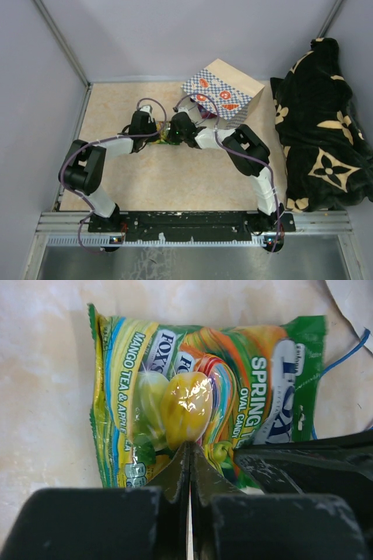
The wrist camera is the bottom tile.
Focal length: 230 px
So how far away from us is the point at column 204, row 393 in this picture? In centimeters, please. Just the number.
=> 12.9
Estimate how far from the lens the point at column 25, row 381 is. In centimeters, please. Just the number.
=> 14.3
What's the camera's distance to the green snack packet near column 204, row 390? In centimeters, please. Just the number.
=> 12.9
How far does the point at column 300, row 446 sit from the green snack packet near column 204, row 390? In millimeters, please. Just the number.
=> 67
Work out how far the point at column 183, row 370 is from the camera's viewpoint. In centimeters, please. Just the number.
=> 13.0
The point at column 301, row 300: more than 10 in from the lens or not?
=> nope
